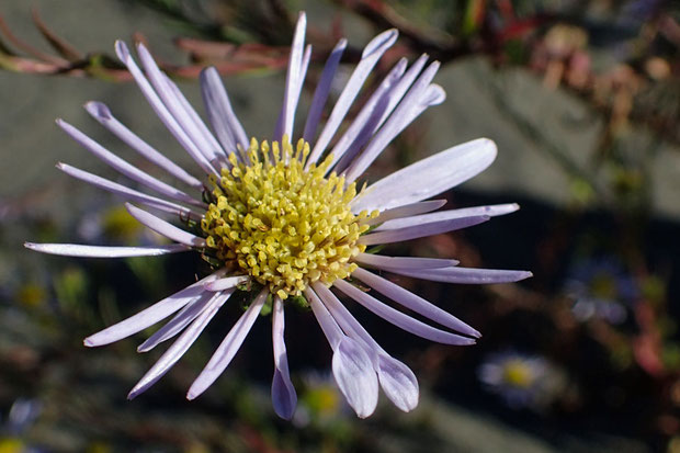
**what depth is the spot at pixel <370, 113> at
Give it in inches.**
2.6 inches

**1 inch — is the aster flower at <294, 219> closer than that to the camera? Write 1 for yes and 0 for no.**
0

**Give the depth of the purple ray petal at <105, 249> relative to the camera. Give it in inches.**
2.4 inches

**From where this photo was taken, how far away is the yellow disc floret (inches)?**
2.7 inches

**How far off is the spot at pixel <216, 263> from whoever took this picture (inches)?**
2.5 inches

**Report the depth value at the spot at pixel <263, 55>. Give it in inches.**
2.9 inches

